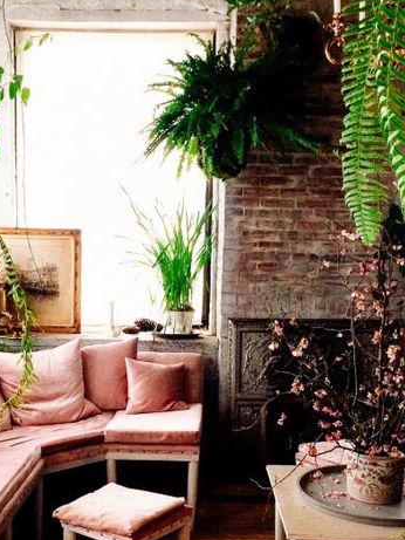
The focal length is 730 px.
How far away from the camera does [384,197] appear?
20.2 inches

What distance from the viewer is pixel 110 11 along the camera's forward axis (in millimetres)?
4995

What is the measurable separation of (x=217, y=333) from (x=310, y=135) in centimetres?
140

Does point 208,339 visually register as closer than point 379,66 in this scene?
No

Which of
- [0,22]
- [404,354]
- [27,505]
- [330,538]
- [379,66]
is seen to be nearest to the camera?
[379,66]

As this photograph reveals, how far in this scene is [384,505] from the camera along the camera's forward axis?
9.03ft

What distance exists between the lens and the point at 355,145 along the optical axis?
498 millimetres

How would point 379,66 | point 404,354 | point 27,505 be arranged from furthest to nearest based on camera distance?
point 27,505 → point 404,354 → point 379,66

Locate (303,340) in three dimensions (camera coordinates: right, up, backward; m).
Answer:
(0.36, -0.25, -2.61)

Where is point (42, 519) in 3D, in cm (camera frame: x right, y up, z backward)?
(-86, -134, -382)

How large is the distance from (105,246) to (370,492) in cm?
293

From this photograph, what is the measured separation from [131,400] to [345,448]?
186cm

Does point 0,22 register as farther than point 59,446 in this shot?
Yes

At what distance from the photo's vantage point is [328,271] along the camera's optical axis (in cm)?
466

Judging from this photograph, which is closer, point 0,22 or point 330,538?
point 330,538

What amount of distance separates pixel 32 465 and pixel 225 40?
2989 mm

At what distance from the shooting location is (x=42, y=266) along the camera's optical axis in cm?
495

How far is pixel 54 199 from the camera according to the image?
5175 millimetres

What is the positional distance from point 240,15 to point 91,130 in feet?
4.24

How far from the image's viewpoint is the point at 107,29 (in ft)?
16.8

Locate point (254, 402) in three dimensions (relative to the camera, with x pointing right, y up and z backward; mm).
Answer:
(327, -829, -4565)

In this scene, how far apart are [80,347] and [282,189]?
62.5 inches

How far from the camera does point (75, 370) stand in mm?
4324
